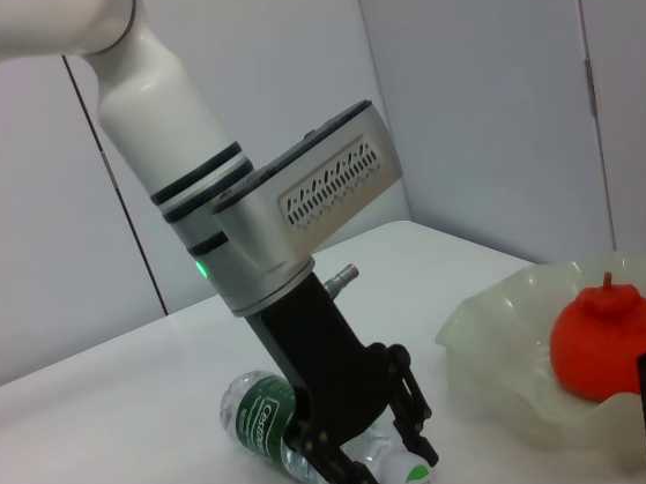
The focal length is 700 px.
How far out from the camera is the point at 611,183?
588 mm

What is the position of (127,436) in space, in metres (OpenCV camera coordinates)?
(-0.175, 0.174, 0.627)

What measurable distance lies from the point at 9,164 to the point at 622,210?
0.63m

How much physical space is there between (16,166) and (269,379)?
0.44 m

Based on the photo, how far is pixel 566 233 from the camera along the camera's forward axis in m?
0.67

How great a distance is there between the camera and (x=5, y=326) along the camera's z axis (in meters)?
0.82

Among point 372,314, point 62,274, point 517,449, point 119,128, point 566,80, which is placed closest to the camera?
point 119,128

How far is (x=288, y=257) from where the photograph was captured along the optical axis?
0.36 m

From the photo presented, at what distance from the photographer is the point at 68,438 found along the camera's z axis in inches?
25.63

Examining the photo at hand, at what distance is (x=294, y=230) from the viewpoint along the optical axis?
35.5cm

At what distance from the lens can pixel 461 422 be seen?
1.697ft

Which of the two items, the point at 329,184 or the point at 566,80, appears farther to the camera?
the point at 566,80

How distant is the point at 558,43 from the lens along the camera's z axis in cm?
58.4

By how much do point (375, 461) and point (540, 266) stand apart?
0.771ft

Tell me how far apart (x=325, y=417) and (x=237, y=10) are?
1.961 feet

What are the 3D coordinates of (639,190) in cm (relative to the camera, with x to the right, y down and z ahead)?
(25.0, -4.1, 56.2)

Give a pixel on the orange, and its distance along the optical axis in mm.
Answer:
(604,337), 485 mm

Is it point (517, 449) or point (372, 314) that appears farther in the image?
point (372, 314)
